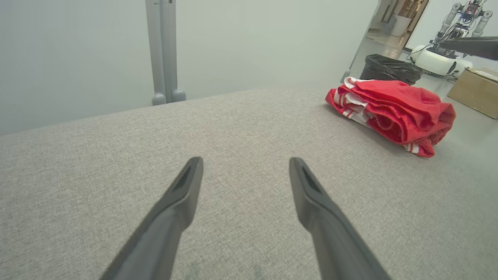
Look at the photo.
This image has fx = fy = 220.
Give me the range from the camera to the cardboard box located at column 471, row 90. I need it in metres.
1.78 metres.
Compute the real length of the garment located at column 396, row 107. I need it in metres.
0.18 metres.
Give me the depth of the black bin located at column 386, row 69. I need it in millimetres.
1043 millimetres.
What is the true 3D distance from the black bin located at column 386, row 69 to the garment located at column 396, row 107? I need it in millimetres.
939 millimetres.
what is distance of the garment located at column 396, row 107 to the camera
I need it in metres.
0.32 metres.
